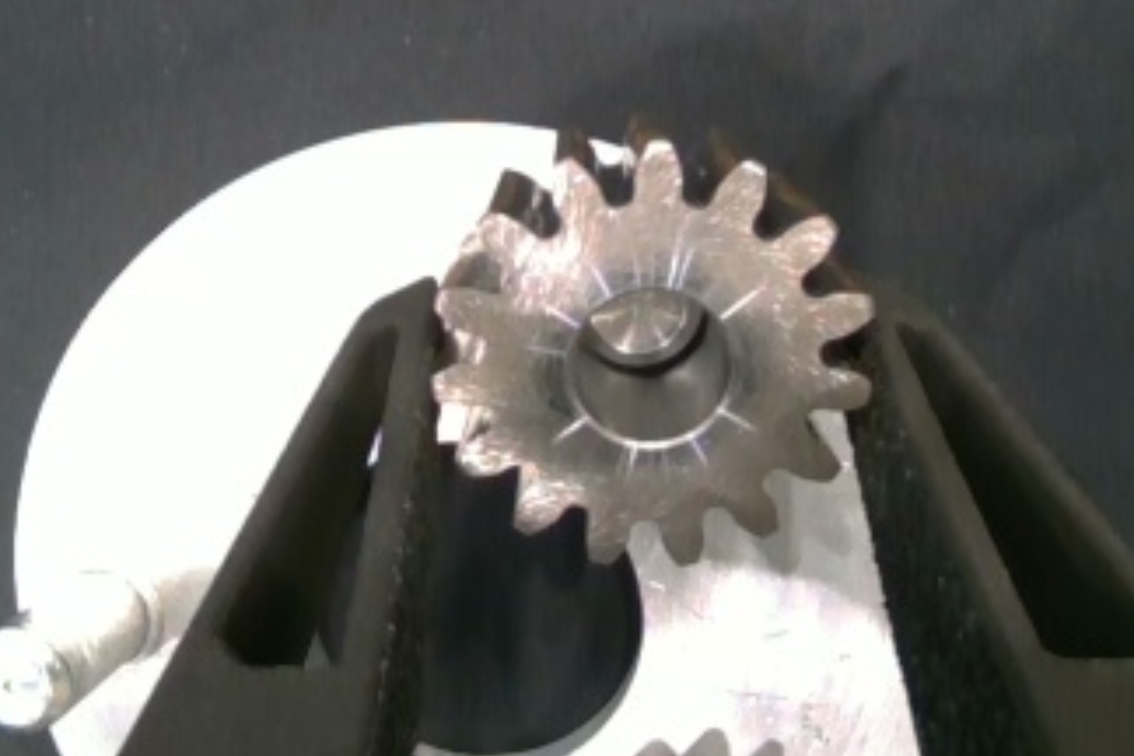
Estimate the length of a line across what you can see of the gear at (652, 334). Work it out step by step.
Actual size ≈ 3.6 cm
Edge pixels: (652, 141), (652, 519)
Apparent size = 519 - 141 = 378 px
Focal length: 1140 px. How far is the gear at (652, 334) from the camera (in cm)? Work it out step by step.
Depth = focal length · actual size / apparent size = 1140 · 3.6 / 378 = 10.9 cm
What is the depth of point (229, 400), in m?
0.16
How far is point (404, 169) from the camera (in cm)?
15.1
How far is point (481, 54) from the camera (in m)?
0.16
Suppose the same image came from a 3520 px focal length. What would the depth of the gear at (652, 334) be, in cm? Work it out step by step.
Depth = focal length · actual size / apparent size = 3520 · 3.6 / 378 = 33.5 cm
